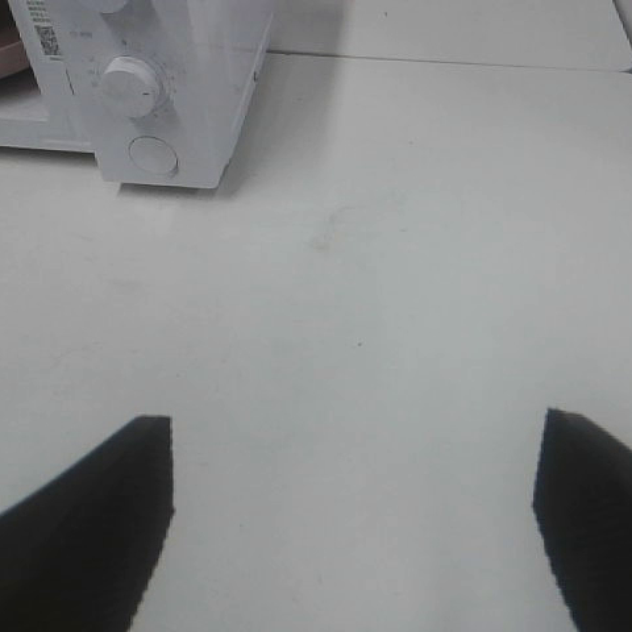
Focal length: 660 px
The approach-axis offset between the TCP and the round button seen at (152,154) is 41 centimetres.
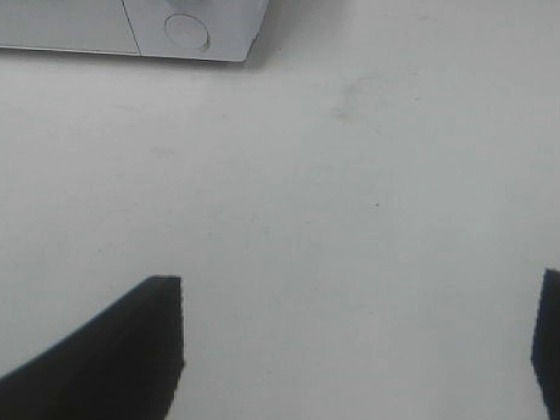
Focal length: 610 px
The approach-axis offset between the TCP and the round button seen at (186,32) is 41 centimetres.
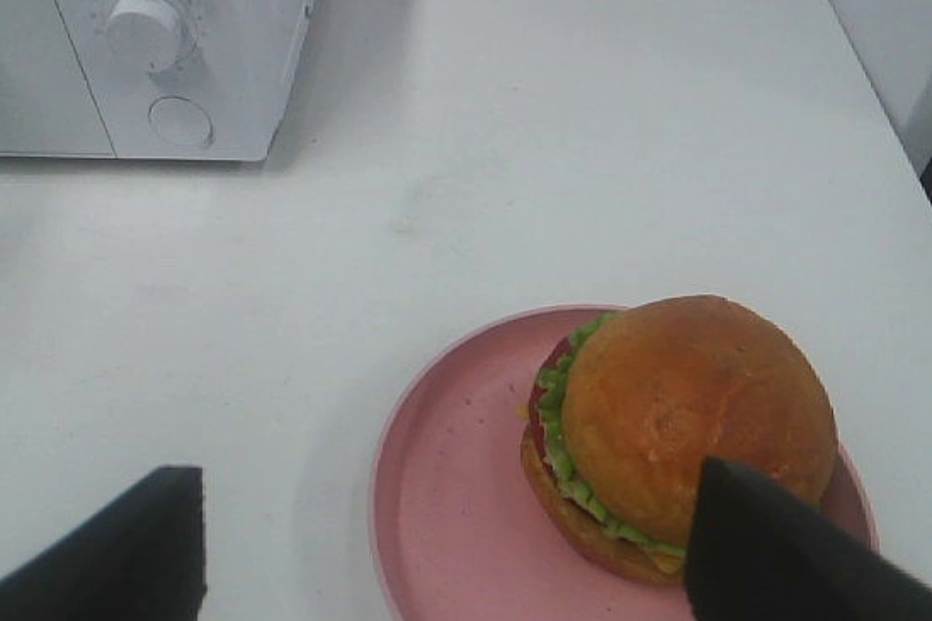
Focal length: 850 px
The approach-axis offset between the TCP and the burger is 17 centimetres.
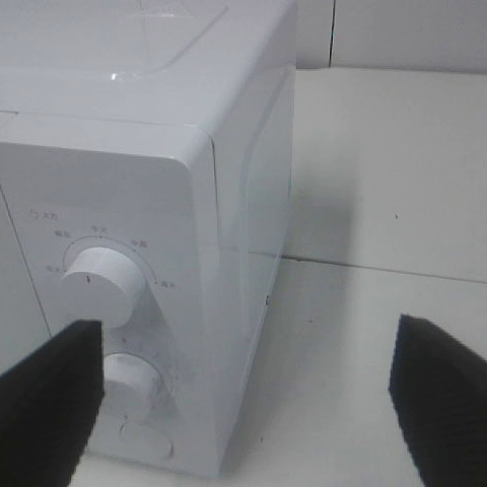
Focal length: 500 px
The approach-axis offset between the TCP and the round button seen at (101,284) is 10 centimetres.
